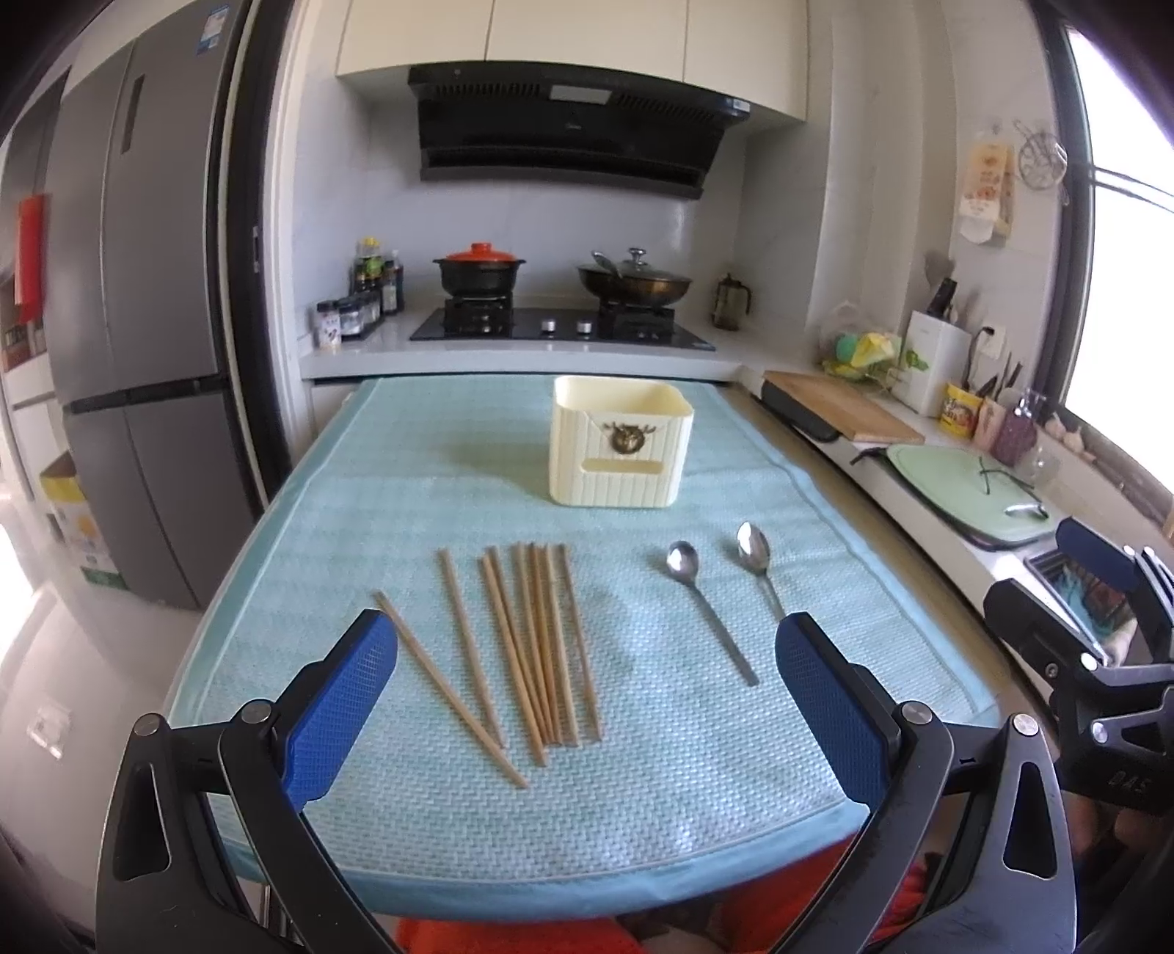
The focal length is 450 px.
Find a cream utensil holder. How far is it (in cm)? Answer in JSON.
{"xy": [617, 432], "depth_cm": 50.1}
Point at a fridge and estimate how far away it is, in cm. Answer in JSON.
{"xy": [193, 498], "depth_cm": 88.6}
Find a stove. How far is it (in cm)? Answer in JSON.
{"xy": [467, 319], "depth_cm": 108.5}
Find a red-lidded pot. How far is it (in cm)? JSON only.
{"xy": [483, 269], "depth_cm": 103.0}
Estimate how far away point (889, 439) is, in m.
0.658
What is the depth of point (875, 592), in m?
0.443
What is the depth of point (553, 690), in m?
0.324
